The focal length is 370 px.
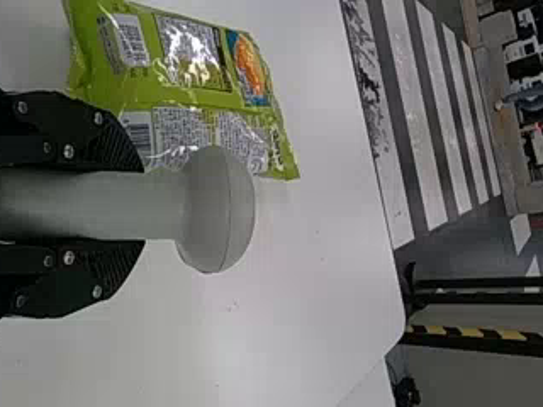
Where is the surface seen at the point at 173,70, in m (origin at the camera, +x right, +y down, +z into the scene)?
(-0.074, -0.100, 0.273)

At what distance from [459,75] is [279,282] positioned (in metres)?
5.149

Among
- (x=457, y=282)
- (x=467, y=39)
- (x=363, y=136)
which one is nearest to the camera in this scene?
(x=363, y=136)

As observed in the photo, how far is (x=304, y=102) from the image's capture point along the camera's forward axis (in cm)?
51.7

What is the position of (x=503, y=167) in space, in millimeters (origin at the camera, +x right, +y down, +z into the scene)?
(3589, -568, 5816)

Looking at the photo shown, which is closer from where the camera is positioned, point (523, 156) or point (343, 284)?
point (343, 284)

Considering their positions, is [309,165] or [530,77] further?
[530,77]

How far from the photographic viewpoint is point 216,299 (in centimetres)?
34.7

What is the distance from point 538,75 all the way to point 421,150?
6.290 m

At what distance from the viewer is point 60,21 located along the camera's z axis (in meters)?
0.274

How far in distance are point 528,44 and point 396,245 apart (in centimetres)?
736.7

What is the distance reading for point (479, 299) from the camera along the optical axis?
6.564 ft

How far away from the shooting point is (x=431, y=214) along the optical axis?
3132mm

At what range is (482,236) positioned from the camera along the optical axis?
4.362 meters

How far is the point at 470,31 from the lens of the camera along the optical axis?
5.539 meters

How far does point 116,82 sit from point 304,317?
12.98 inches

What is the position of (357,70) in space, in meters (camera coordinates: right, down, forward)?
(0.567, -0.889, 2.467)

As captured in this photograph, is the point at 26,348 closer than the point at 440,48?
Yes

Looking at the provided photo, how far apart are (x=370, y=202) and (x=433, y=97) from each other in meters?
3.579

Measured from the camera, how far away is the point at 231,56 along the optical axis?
0.325 meters

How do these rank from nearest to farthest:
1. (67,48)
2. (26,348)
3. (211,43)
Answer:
1. (26,348)
2. (67,48)
3. (211,43)

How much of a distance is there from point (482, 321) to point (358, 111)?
6.710 feet

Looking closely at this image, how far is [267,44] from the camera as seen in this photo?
473 millimetres
